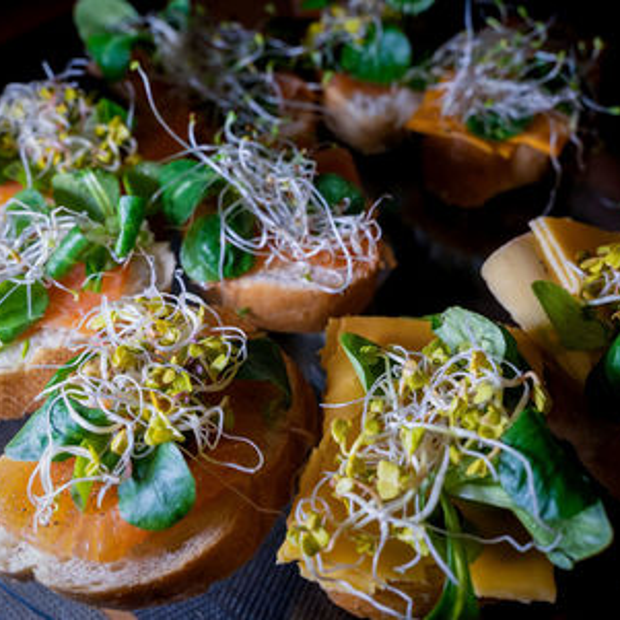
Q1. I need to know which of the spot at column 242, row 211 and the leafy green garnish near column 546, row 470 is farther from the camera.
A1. Probably the spot at column 242, row 211.

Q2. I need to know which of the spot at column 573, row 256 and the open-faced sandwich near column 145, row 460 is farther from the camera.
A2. Probably the spot at column 573, row 256.

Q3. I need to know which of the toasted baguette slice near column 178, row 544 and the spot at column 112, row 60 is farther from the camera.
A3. Probably the spot at column 112, row 60.

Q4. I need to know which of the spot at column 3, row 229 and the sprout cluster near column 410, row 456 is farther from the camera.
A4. Probably the spot at column 3, row 229.

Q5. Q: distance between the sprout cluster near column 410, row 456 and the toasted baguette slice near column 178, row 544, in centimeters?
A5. approx 5.4 centimeters

